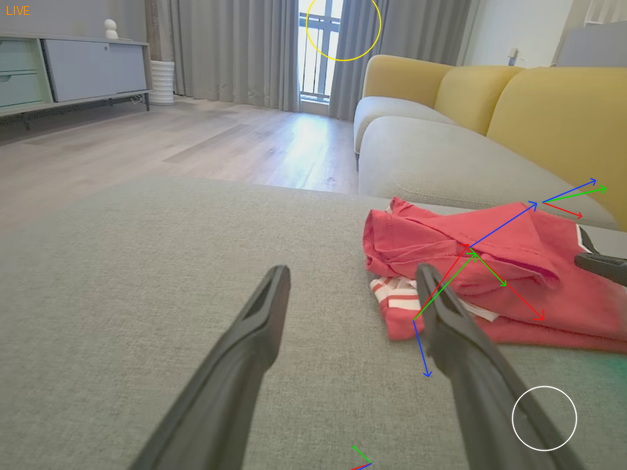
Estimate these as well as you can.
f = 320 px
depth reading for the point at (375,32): 320 centimeters.
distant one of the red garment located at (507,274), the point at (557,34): The point at (557,34).
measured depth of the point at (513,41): 199 centimeters.
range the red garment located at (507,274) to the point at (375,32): 366 centimeters.
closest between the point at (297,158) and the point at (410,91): The point at (297,158).
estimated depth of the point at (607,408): 17 centimeters.
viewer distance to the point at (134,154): 173 centimeters.
